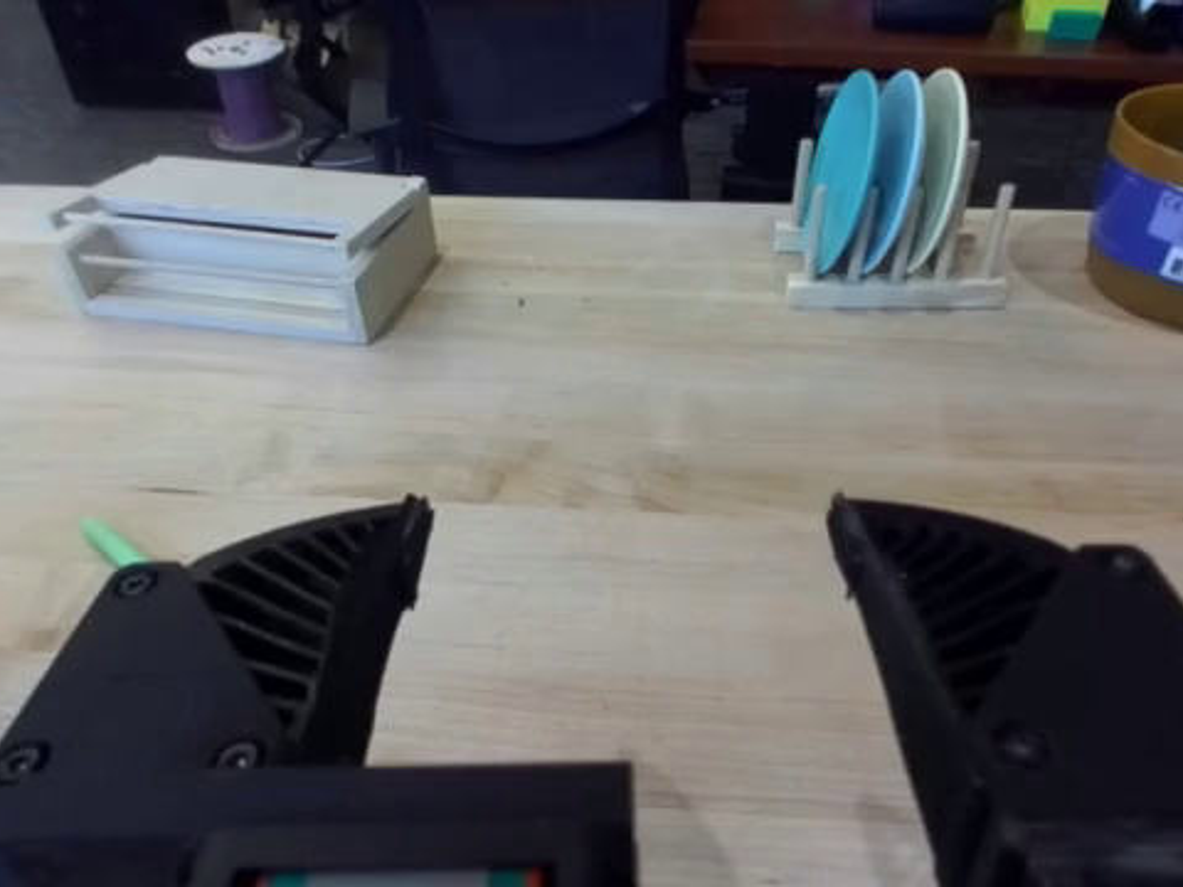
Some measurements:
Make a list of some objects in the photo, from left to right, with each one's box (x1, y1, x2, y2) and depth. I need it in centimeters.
white wooden box: [52, 158, 439, 345]; 51.3 cm
green marker: [81, 517, 148, 569]; 37.8 cm
black office chair: [377, 0, 693, 200]; 139.5 cm
wooden dish rack: [774, 138, 1015, 310]; 52.9 cm
blue plate: [799, 71, 880, 273]; 50.3 cm
blue plate: [863, 71, 924, 273]; 47.9 cm
white plate: [907, 69, 971, 273]; 47.1 cm

